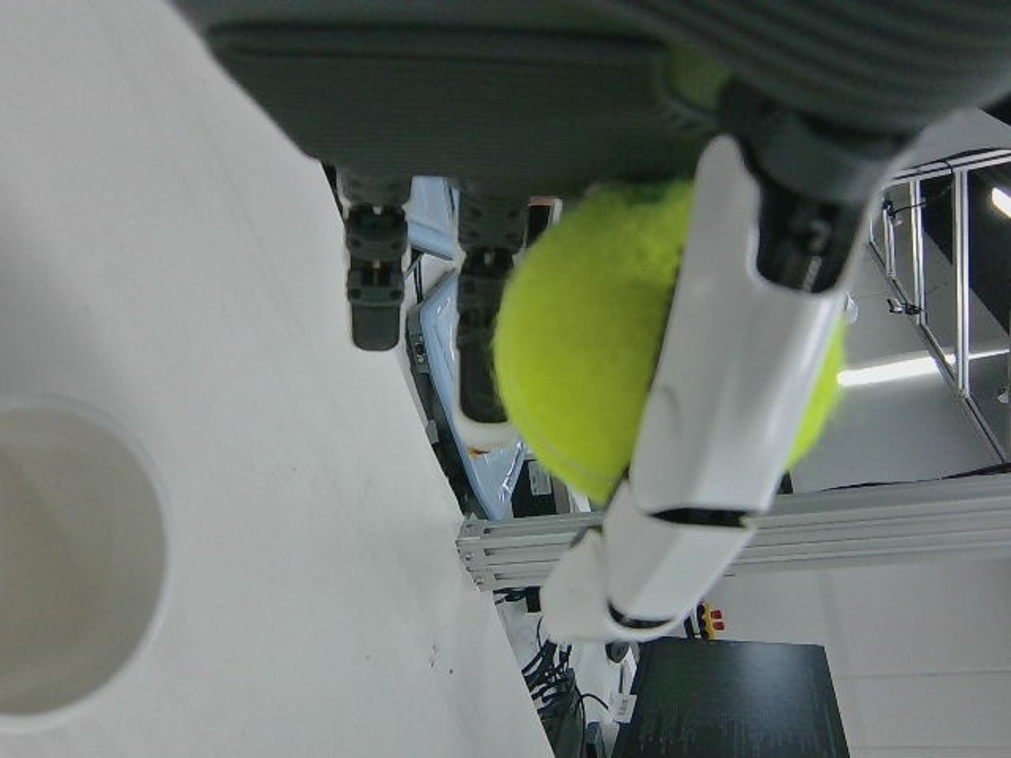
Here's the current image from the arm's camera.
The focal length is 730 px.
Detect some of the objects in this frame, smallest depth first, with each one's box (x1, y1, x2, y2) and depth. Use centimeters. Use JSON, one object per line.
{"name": "white cup", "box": [0, 396, 167, 731], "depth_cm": 27.5}
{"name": "metal frame", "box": [457, 475, 1011, 591], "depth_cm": 55.1}

